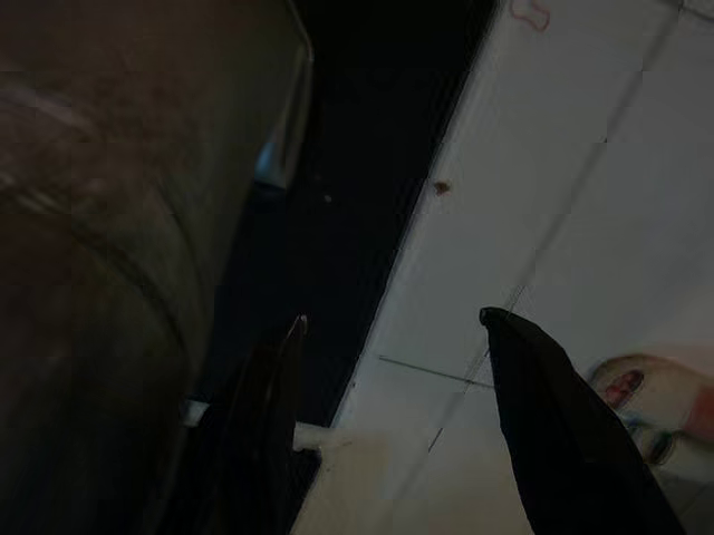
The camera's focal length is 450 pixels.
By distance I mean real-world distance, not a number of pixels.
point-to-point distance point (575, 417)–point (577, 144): 58 cm.
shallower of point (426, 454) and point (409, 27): Point (409, 27).
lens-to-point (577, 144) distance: 57 cm.
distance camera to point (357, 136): 55 cm.
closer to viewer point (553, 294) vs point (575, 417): Point (575, 417).
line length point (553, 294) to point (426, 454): 34 cm.
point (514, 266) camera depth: 62 cm.
